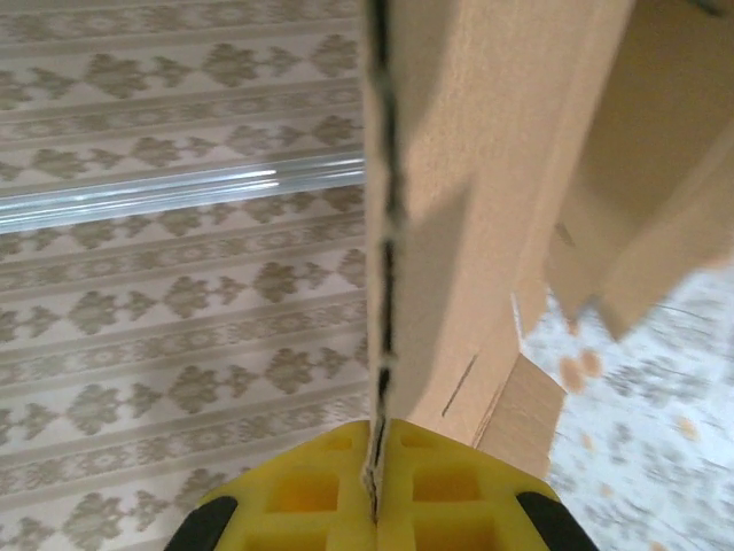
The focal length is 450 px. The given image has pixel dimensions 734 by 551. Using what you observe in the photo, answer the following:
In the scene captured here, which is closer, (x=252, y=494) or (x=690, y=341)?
(x=252, y=494)

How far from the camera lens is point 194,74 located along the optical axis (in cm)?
55.8

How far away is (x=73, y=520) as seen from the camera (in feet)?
1.840

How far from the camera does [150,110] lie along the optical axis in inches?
23.40

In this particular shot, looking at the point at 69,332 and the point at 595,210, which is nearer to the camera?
the point at 595,210

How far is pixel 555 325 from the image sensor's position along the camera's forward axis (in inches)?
18.56

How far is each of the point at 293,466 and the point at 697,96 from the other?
31.1cm

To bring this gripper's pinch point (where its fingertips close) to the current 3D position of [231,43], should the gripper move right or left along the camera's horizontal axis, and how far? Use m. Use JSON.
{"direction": "left", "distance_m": 0.167}

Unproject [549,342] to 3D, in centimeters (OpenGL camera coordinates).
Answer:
(19.6, -7.4, -48.7)

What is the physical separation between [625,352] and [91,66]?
63.6cm

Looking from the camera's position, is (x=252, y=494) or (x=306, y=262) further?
(x=306, y=262)

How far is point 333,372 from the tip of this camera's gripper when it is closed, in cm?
58.3

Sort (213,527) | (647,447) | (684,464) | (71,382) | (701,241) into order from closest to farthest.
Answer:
1. (213,527)
2. (701,241)
3. (684,464)
4. (647,447)
5. (71,382)

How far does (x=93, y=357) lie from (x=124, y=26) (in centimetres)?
43.8

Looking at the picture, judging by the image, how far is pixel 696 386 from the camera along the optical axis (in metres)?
0.309

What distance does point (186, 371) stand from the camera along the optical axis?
64.3 cm

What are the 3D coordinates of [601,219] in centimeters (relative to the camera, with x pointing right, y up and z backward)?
(18.5, 4.4, -35.7)

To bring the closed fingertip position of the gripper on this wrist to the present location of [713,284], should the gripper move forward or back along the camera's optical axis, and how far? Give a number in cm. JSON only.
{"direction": "forward", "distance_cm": 19.0}

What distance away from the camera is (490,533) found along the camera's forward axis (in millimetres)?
59

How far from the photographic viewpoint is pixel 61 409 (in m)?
0.608

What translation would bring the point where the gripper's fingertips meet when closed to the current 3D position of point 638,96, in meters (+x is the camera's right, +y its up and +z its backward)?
(0.181, 0.157, -0.208)

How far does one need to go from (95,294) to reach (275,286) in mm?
270

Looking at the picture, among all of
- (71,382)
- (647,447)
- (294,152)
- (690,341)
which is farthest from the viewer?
(294,152)

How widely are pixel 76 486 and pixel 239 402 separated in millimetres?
225

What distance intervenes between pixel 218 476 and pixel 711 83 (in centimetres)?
64.8

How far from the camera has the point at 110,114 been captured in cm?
58.3

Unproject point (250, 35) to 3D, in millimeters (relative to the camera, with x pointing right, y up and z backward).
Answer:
(-142, 284, -526)
